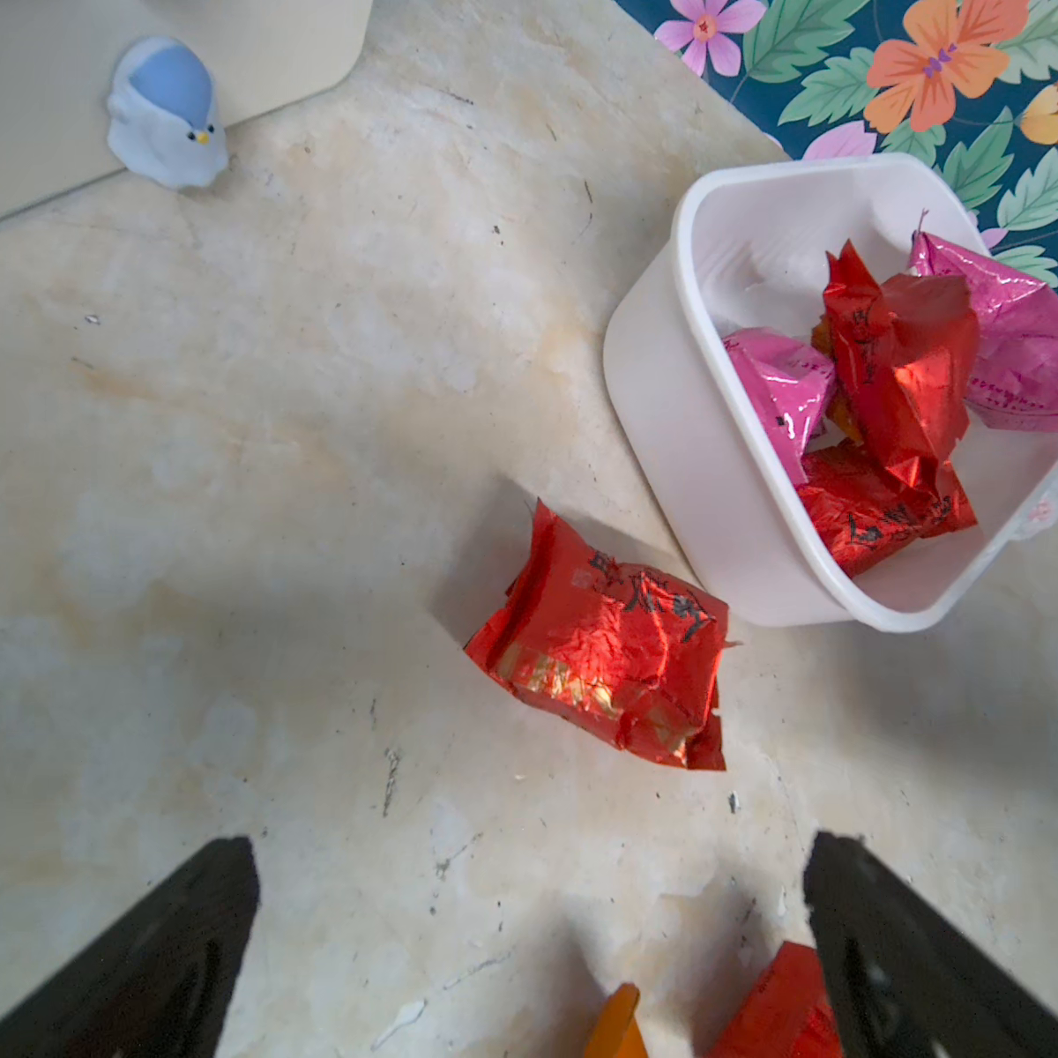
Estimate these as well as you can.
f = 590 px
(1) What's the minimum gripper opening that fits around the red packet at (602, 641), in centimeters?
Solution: 7.0 cm
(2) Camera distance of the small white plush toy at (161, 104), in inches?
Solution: 5.8 in
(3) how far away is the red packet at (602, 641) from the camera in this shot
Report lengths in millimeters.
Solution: 174 mm
